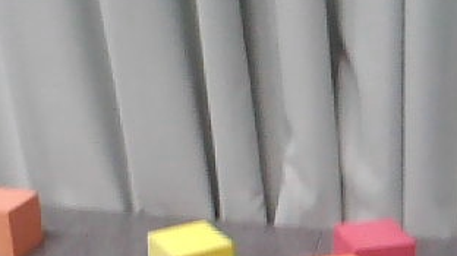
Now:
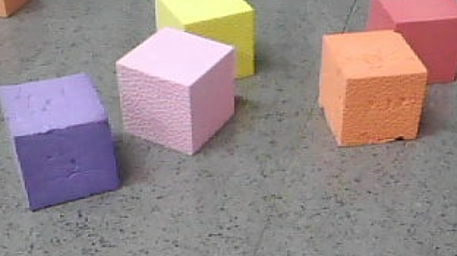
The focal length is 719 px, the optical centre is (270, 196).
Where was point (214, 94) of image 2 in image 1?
out of view
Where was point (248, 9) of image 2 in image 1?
[228, 244]
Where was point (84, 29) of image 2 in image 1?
out of view
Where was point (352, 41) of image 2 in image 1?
out of view
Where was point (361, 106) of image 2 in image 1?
out of view
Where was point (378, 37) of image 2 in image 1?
out of view
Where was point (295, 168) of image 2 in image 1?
out of view
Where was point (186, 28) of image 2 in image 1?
out of view
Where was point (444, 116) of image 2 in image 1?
out of view
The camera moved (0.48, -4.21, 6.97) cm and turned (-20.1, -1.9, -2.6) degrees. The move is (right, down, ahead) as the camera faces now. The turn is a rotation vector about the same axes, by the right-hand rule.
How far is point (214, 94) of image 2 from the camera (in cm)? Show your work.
Same point in image 1: out of view, so can't triangulate
Depth by eye ≈ 51.8 cm
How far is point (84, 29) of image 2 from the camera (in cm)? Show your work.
Same point in image 1: out of view, so can't triangulate
Depth by eye ≈ 65.6 cm
